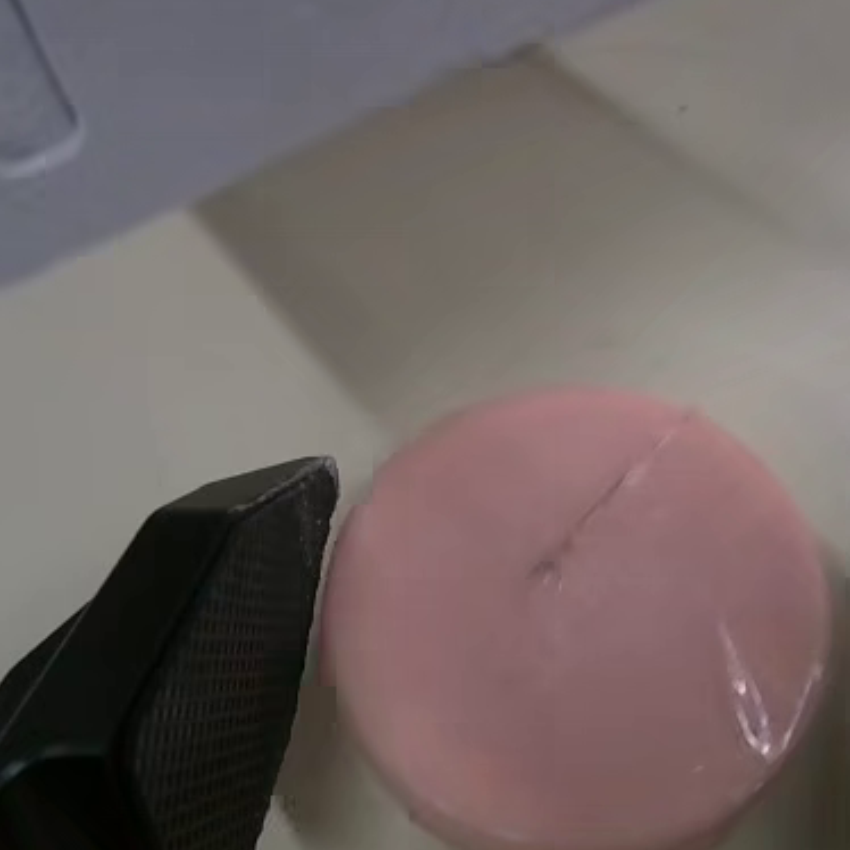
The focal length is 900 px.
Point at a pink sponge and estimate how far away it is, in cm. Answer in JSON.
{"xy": [578, 610], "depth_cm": 9.7}
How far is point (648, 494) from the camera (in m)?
0.104
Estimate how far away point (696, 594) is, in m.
0.098
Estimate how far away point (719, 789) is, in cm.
8.6
